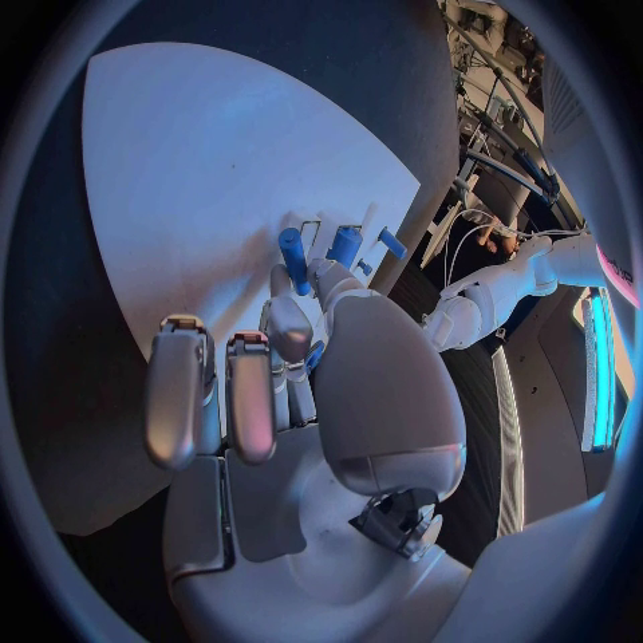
Comparing the spot at (221, 273) with the spot at (217, 209), the object at greater depth is the spot at (221, 273).
Of the spot at (193, 295) and the spot at (453, 213), the camera is farther from the spot at (453, 213).
As the crow flies, the spot at (444, 231) to the spot at (276, 131) is one hundred sixty centimetres.
